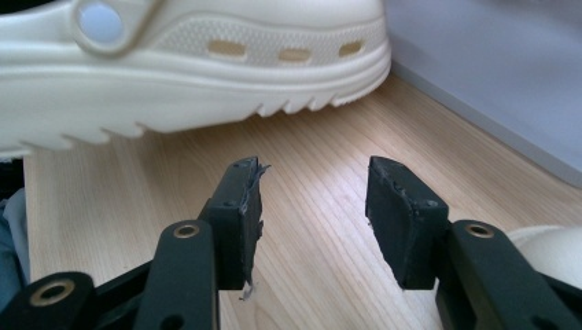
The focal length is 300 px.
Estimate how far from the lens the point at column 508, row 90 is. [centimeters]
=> 20.0
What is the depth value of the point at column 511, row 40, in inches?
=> 8.8
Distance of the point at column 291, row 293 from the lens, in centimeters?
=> 16.8
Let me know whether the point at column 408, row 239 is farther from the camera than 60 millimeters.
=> Yes
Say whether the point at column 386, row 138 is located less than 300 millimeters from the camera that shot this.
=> Yes
